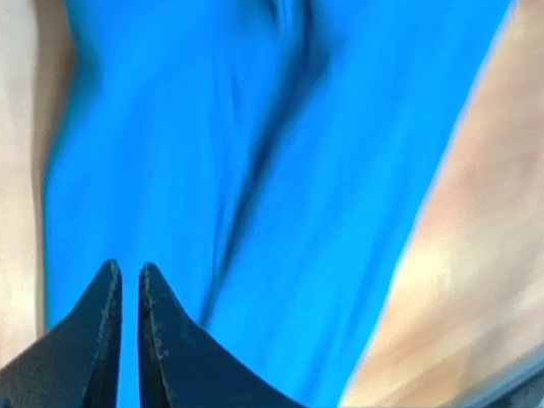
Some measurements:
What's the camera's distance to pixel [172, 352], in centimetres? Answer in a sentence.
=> The distance from the camera to pixel [172, 352] is 9.3 cm.
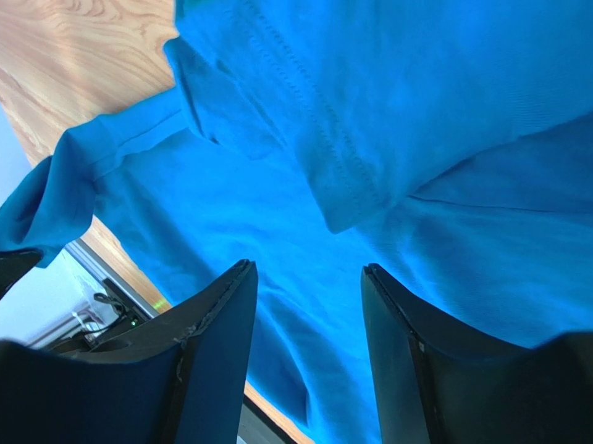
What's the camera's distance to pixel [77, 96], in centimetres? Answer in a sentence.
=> The distance from the camera to pixel [77, 96] is 33.1 cm.
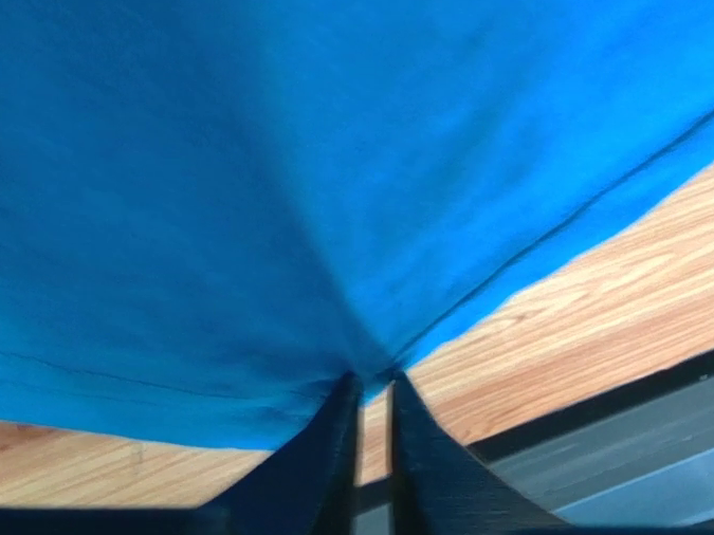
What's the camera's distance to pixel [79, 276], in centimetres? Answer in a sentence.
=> The distance from the camera to pixel [79, 276] is 9.5 cm.
